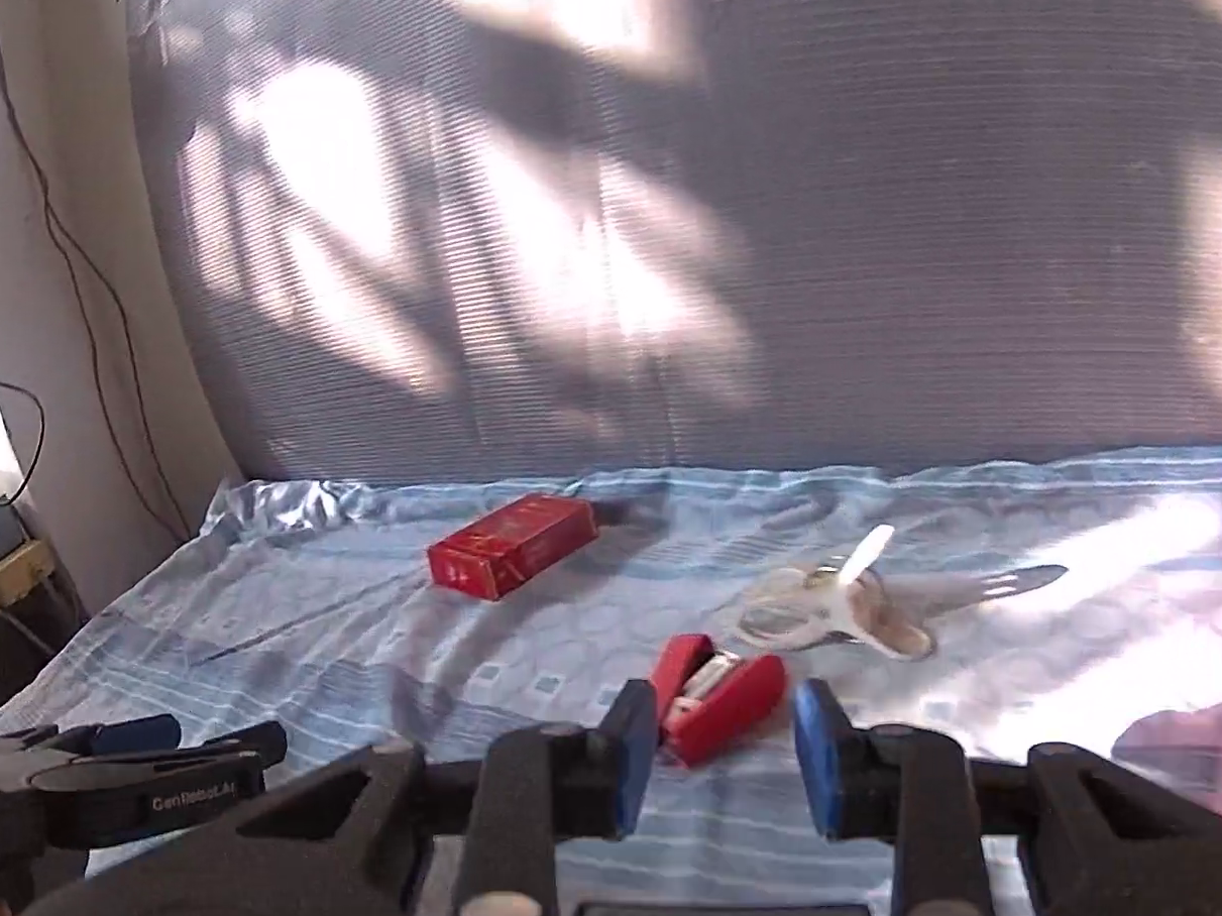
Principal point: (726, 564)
1. With the camera at the origin and axes x right, y down, z forward, what are the coordinates of the red stapler in cm?
(-0.2, 6.4, 27.4)
